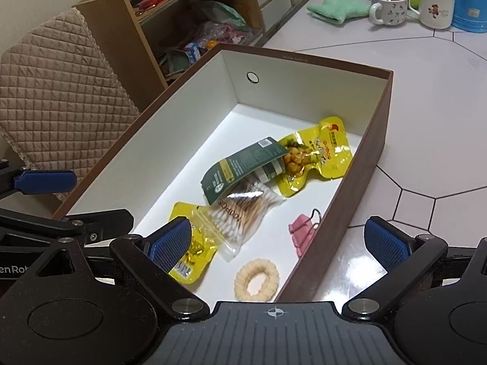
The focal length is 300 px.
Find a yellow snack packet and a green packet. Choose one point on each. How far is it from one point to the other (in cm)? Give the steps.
Yellow snack packet: at (321, 147), depth ≈ 37.2 cm
Green packet: at (263, 156), depth ≈ 34.3 cm
Gap in the image plane ≈ 7.3 cm
Depth gap = 37.2 − 34.3 = 2.9 cm
Distance = √(gap in the image plane² + depth gap²) = √(7.3² + 2.9²) = 7.9 cm
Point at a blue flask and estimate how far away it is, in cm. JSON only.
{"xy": [471, 13], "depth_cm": 50.4}
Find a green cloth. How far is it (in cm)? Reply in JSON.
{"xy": [335, 11], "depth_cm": 61.0}
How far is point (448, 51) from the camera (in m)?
0.492
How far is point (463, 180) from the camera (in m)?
0.320
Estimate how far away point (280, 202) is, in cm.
35.0
